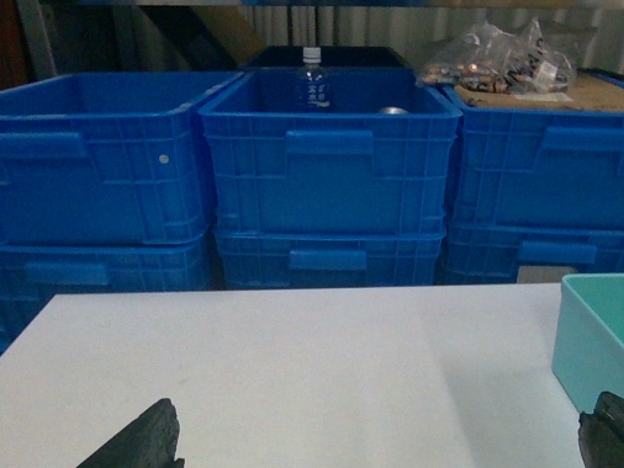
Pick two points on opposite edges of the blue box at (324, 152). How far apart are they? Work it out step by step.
Real size: about 28.4 cm
Opposite edges: (212, 152), (448, 152)
Apparent size = 448 - 212 = 236 px
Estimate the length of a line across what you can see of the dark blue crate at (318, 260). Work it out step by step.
Real size: about 28.7 cm
Opposite edges: (222, 259), (434, 262)
Apparent size = sqrt((434 - 222)^2 + (262 - 259)^2) = 212 px
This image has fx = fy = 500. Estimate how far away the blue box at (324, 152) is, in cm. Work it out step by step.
Depth = focal length * real size / apparent size = 500 * 28.4 / 236 = 60.2 cm
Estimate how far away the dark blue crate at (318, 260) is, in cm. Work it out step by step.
Depth = focal length * real size / apparent size = 500 * 28.7 / 212 = 67.7 cm
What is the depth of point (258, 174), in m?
0.612
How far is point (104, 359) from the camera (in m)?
0.510
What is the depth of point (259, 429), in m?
0.426
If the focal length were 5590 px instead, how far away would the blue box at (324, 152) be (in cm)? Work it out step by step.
Depth = focal length * real size / apparent size = 5590 * 28.4 / 236 = 672.7 cm
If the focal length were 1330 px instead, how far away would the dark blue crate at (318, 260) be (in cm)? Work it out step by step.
Depth = focal length * real size / apparent size = 1330 * 28.7 / 212 = 180.1 cm
